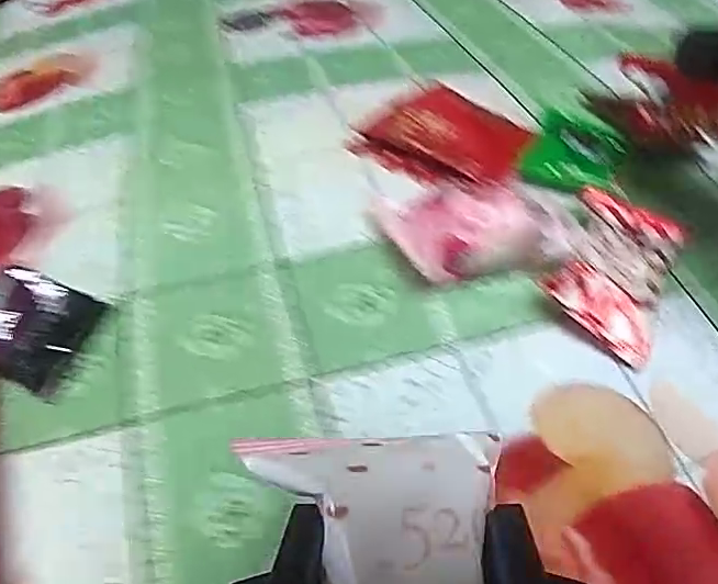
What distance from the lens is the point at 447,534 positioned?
107 millimetres

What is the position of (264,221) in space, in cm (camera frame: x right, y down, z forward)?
(-3.8, -2.9, 27.2)

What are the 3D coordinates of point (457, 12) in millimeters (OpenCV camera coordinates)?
(67, -199, 449)

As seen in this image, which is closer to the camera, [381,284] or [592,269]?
[592,269]

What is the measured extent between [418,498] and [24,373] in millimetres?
160

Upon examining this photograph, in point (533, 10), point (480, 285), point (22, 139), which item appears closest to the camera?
point (480, 285)

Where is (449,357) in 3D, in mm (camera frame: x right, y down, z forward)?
(29, 21, 215)

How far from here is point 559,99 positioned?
1.139ft

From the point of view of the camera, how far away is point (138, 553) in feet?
0.548

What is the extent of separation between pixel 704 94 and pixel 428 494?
175mm

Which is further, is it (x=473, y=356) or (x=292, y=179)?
(x=292, y=179)

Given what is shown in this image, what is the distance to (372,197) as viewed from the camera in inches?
11.04

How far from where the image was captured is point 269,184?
29.1cm

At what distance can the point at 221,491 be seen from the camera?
18.1 cm

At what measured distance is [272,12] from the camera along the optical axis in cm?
46.3

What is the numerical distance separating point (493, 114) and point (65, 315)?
0.669ft

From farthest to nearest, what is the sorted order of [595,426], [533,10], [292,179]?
[533,10] → [292,179] → [595,426]

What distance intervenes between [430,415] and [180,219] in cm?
14.2

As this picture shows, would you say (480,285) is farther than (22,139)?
No

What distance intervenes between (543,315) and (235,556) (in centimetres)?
12.9

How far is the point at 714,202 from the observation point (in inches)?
10.81

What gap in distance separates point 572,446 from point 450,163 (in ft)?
0.466

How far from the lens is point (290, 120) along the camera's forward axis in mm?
335
